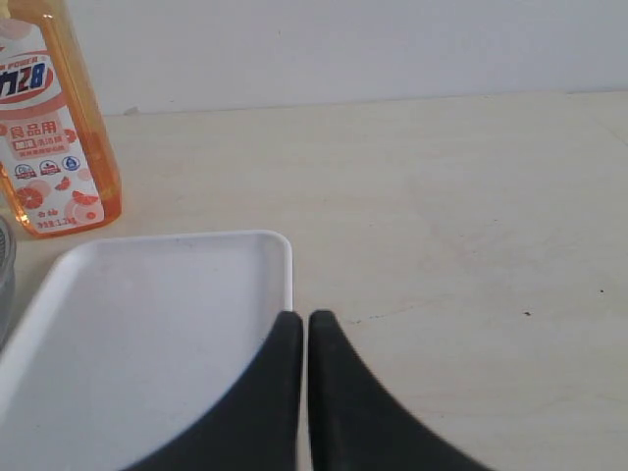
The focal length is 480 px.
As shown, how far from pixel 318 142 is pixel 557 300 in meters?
0.323

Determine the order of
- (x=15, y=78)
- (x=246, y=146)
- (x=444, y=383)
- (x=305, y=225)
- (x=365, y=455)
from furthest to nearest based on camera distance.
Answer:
(x=246, y=146)
(x=305, y=225)
(x=15, y=78)
(x=444, y=383)
(x=365, y=455)

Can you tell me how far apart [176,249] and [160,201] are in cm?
9.0

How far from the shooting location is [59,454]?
281mm

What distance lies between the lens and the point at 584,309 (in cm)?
35.2

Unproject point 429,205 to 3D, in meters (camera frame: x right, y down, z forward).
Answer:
(0.112, -0.011, 0.467)

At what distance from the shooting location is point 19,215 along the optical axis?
423 mm

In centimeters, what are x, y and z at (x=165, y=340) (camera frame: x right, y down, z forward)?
(-10.5, 8.8, 34.5)

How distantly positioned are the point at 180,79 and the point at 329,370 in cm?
61.7

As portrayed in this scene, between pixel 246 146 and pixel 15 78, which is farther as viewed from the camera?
pixel 246 146

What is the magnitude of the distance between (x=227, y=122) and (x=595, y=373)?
0.500m

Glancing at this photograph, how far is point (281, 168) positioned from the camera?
21.21 inches

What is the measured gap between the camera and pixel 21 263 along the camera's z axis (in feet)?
1.383

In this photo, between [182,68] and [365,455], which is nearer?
[365,455]

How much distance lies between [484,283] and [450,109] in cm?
33.6

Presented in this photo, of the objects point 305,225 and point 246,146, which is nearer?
point 305,225

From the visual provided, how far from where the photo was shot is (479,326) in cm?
34.4

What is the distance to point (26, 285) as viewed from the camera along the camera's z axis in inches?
15.73

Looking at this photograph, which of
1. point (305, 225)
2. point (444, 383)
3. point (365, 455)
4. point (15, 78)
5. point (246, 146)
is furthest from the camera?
point (246, 146)

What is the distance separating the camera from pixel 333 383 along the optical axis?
0.272ft

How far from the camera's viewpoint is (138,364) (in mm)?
330

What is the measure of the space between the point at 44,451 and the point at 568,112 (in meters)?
0.644

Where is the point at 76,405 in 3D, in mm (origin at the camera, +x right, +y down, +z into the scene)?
(-148, 118, 306)
